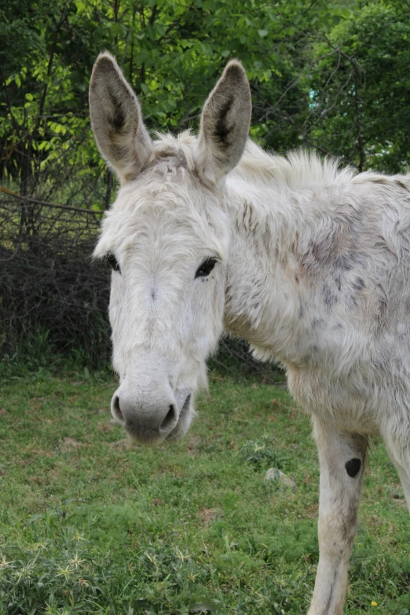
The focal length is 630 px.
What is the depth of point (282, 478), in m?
4.859
